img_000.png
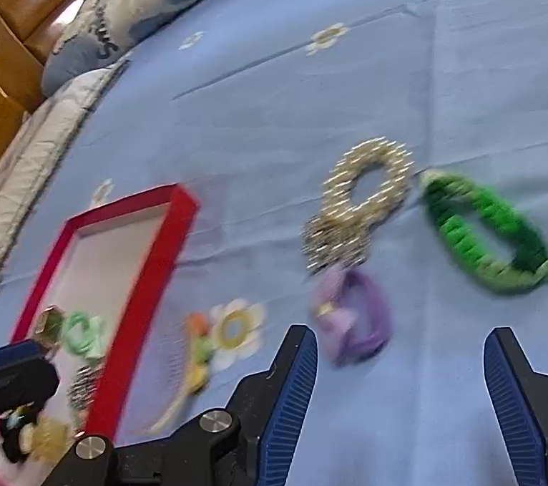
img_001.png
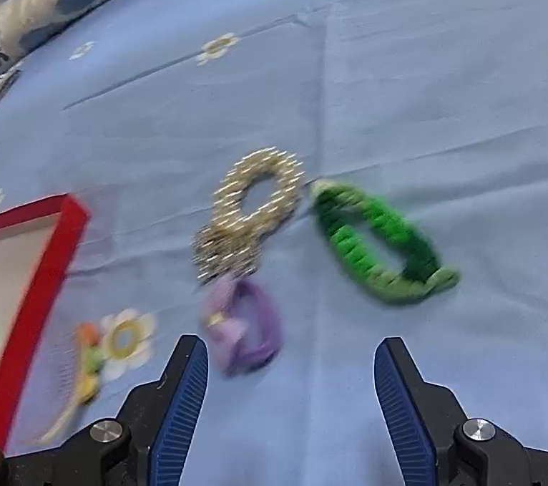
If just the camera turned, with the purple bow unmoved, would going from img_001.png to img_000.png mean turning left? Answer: yes
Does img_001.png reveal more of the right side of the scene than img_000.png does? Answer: yes
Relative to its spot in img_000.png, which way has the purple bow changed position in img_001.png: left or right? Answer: left
